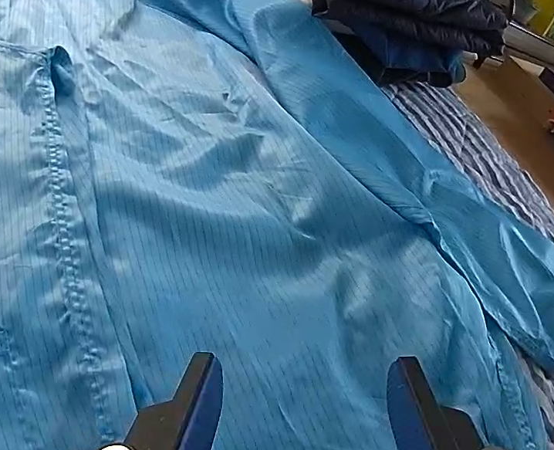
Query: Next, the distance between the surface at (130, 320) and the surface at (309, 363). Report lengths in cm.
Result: 11.5 cm.
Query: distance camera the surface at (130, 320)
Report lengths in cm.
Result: 26.7 cm.
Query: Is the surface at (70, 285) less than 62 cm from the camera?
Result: Yes.
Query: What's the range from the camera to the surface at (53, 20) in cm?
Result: 45.6 cm.
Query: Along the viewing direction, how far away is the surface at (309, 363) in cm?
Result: 29.4 cm.
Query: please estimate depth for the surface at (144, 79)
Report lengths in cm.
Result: 43.5 cm.
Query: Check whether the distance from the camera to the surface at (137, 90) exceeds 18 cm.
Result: Yes.
